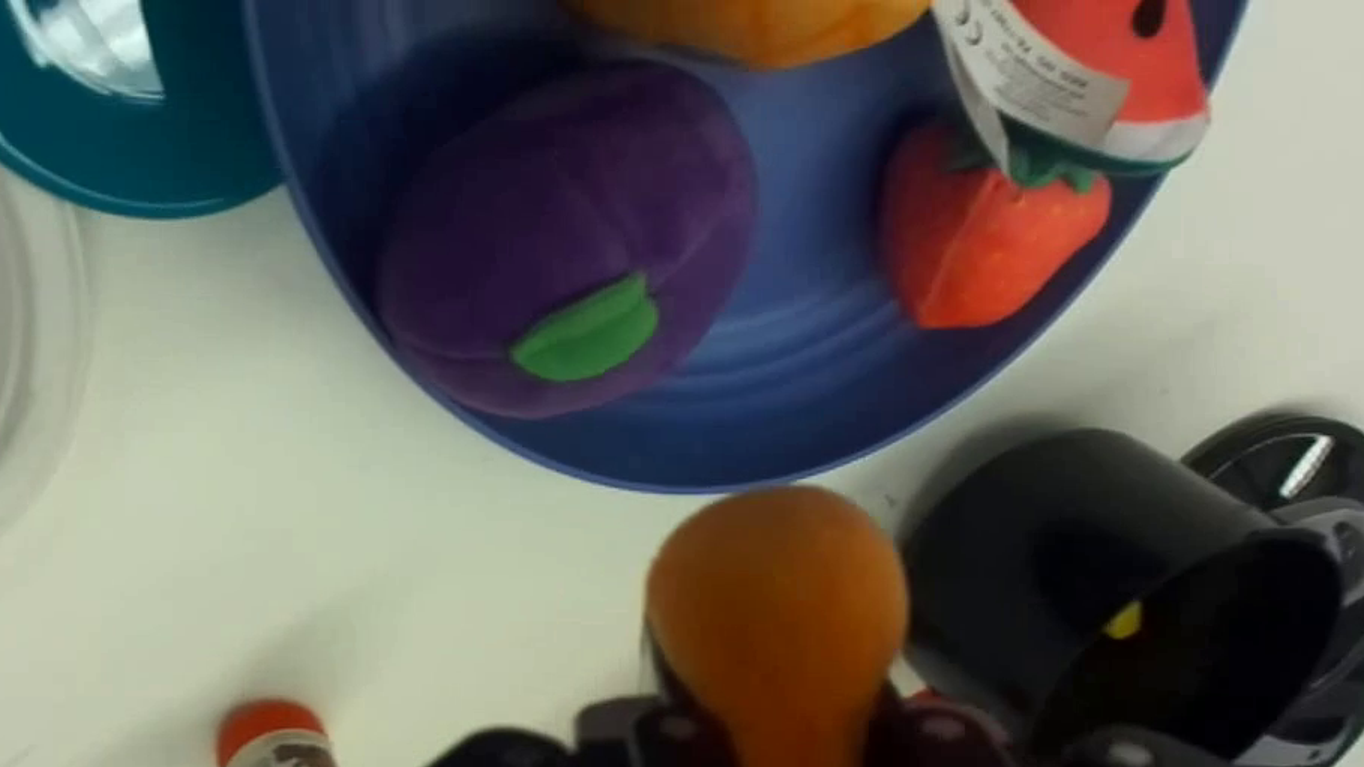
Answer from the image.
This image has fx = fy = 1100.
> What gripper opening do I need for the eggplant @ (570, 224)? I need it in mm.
82
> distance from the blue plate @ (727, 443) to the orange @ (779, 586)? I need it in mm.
177
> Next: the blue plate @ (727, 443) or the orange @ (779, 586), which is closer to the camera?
orange
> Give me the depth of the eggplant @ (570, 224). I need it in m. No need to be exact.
0.21
